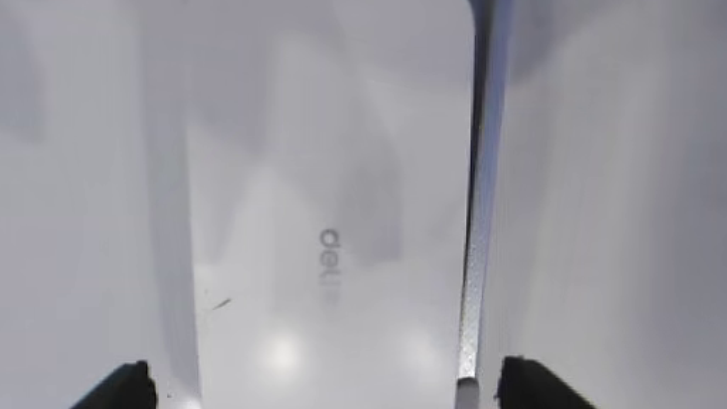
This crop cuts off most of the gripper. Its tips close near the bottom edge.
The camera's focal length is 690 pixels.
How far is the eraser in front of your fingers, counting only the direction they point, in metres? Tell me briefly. Still 0.04 meters.
